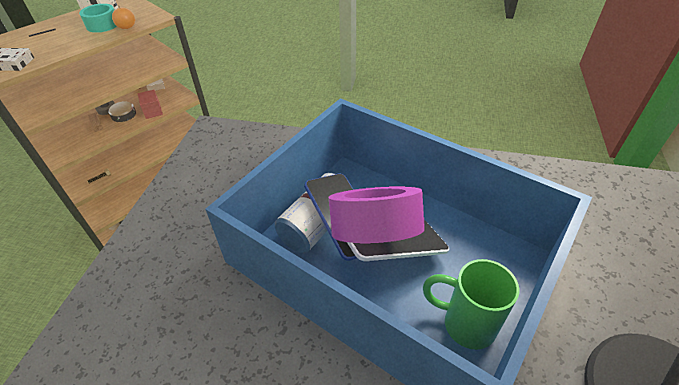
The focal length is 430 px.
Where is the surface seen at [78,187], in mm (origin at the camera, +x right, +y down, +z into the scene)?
(-921, -18, 1499)

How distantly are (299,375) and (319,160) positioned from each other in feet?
1.12

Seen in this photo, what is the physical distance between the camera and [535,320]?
435 mm

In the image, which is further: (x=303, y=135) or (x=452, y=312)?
(x=303, y=135)

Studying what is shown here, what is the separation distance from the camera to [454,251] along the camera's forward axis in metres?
0.64

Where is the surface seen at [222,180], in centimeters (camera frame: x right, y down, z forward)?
(-20.9, -2.2, 75.8)

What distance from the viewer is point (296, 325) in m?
0.56

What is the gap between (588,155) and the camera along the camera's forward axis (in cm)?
203.6

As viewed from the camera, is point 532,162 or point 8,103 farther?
point 8,103

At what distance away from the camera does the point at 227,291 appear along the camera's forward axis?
60.2 cm

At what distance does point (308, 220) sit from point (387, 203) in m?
0.17

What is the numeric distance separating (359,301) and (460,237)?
26.5 cm

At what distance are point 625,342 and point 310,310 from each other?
390 millimetres

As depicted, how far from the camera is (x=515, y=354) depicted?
1.350 feet

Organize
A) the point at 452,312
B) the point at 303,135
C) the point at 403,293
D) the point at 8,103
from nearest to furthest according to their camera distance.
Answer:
the point at 452,312 → the point at 403,293 → the point at 303,135 → the point at 8,103

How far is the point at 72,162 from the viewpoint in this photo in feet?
4.48

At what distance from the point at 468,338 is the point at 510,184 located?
0.729 feet

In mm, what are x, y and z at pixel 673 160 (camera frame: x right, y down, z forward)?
(1518, -144, 1934)

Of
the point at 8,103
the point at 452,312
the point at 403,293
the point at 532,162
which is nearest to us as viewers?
the point at 452,312

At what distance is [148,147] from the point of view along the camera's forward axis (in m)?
1.64

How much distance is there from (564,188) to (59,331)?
69.4 centimetres

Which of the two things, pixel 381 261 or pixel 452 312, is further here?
pixel 381 261

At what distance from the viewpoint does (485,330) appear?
1.630 feet
